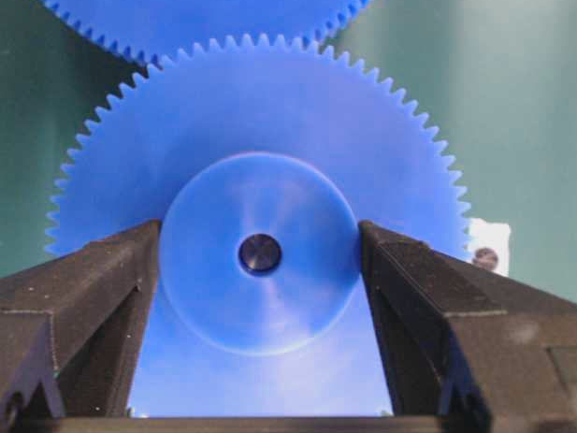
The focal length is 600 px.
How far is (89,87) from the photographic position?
0.261m

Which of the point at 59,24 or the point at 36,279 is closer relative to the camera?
the point at 36,279

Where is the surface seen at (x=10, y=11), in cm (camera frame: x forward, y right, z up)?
(26.0, -12.4, 9.1)

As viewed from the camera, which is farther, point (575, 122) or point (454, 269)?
point (575, 122)

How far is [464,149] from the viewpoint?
261 millimetres

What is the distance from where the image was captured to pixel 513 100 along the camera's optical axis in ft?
0.858

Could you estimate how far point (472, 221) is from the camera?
0.262 metres

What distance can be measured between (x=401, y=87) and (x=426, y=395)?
0.165 metres

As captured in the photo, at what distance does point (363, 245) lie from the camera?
15.9cm

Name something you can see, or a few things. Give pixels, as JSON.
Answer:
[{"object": "small gear", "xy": [266, 134]}]

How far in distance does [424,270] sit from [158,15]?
0.451ft

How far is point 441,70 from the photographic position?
0.260 m

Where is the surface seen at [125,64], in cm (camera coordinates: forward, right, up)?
(26.1, -7.2, 6.7)

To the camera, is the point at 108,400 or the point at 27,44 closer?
the point at 108,400

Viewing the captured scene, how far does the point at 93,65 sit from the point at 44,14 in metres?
0.032

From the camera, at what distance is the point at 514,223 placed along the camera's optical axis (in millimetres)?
262

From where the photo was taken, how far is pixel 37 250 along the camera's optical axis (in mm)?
261

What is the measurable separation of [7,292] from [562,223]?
0.761ft
